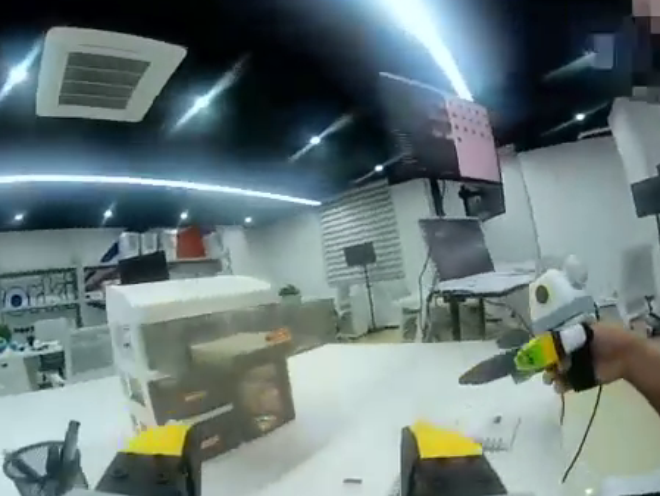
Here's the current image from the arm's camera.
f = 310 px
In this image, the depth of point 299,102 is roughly 2.99 m.
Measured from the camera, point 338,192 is 5.81 m away.
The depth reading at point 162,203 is 4.55 m.
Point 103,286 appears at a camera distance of 4.02 m.
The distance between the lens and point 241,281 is 0.49 m.
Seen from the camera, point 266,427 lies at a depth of 0.40 m.
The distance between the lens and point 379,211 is 5.43 m.
